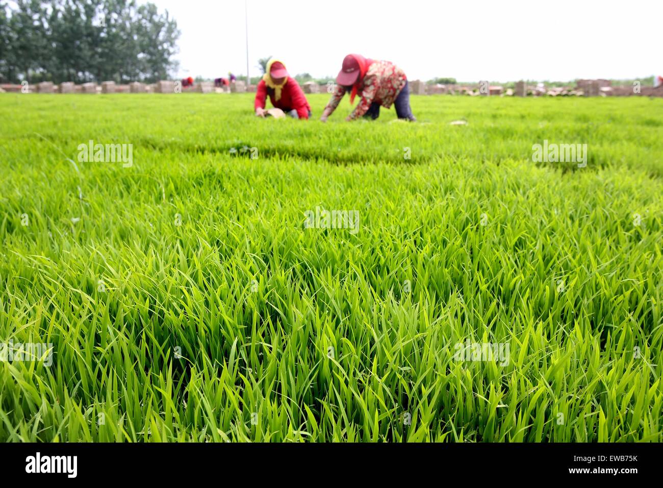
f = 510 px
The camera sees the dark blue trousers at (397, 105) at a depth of 4.8 m.
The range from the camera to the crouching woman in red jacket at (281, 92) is 4.9 m.
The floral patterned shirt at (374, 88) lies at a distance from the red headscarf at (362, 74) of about 0.2 m.
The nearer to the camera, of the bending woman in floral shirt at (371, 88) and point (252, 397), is point (252, 397).
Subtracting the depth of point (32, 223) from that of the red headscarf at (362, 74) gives 2.6 m.
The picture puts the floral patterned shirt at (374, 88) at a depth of 4.4 m.
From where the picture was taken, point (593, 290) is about 1.6 m away.
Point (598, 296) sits 1.6 m from the camera.
